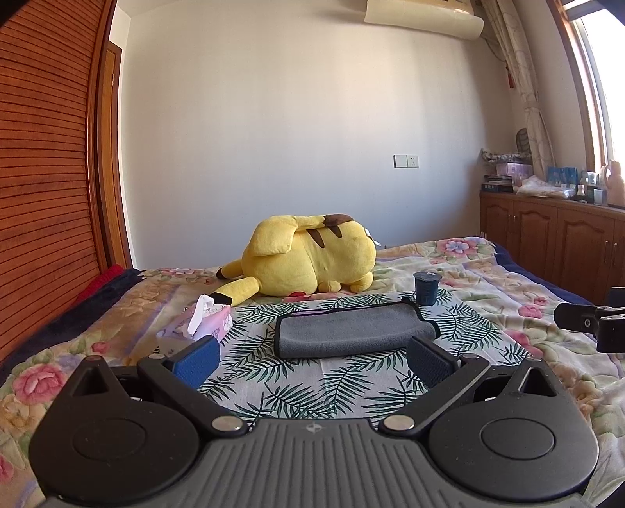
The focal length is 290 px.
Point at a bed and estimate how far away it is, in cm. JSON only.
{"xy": [508, 313], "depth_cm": 59.2}
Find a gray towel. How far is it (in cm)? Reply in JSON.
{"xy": [354, 330], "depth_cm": 53.8}
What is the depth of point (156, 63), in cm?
139.4
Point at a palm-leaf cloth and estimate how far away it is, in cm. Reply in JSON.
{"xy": [297, 375], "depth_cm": 42.6}
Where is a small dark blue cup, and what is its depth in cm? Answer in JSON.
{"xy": [427, 288], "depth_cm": 62.6}
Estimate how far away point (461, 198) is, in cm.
181.0
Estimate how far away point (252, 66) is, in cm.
148.1
